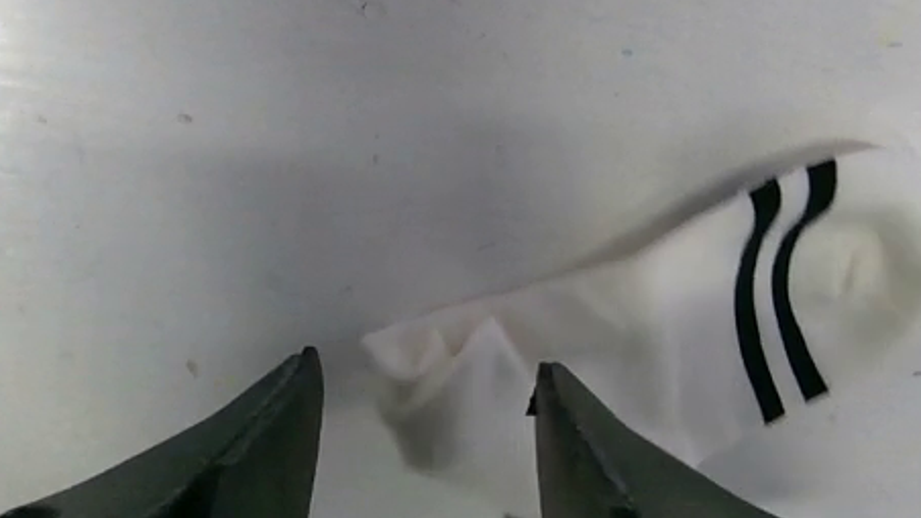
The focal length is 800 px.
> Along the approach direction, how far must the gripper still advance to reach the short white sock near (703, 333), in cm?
That'd be 3.7 cm.
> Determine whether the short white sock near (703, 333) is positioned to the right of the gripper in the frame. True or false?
True.
